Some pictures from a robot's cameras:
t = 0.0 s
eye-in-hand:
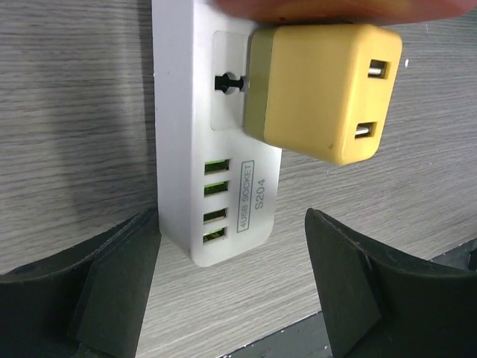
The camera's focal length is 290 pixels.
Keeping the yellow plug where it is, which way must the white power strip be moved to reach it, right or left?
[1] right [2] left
1
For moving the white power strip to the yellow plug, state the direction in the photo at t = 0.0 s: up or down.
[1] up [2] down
1
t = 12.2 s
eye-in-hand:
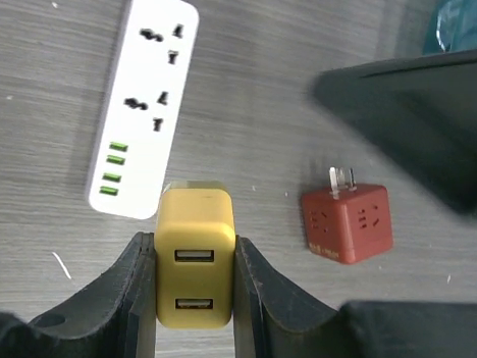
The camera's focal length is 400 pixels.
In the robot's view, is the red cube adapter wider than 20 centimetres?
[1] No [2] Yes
1
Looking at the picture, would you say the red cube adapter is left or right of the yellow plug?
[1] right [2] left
1
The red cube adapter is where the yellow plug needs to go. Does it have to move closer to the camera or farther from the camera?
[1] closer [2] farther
2
